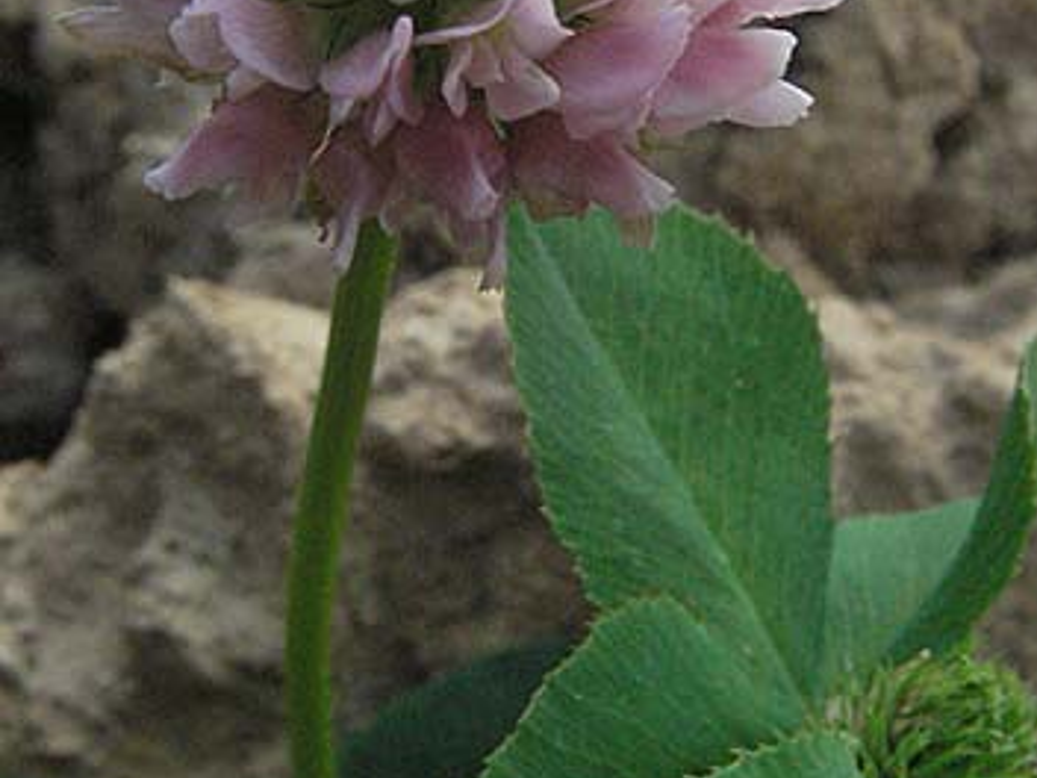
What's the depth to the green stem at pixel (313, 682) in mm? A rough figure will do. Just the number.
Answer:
103
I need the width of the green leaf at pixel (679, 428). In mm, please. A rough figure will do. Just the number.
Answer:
10
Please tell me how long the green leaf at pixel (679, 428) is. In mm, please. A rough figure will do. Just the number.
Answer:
18
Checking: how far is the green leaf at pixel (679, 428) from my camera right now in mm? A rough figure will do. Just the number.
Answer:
111
